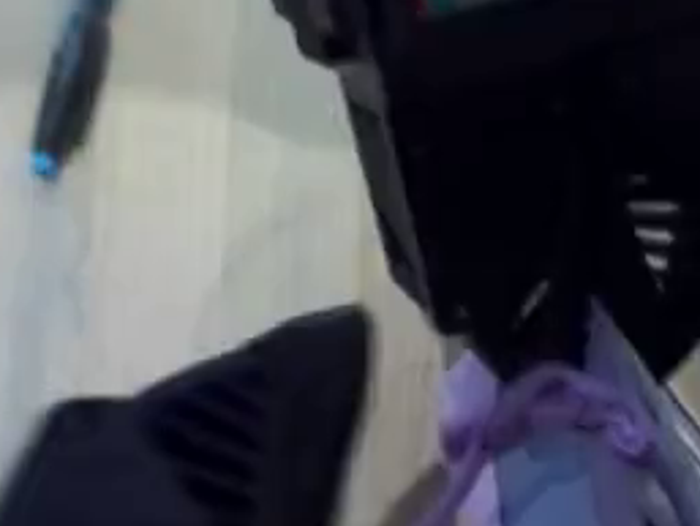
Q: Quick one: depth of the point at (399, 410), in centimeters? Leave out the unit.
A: 32.2
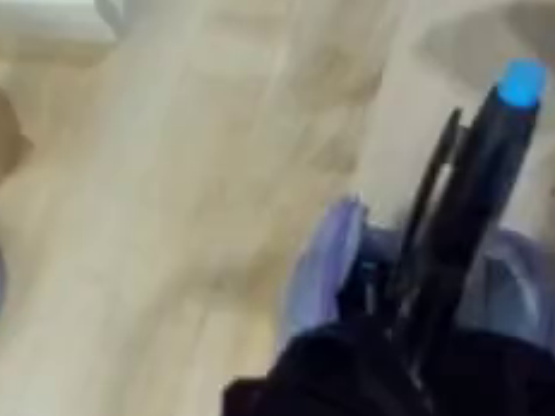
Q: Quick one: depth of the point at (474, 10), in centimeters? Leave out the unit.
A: 41.8
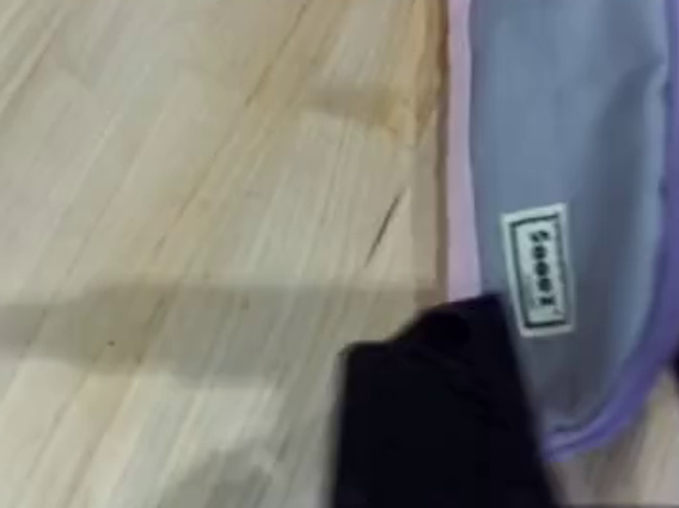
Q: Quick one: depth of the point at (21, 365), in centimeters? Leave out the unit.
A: 24.3
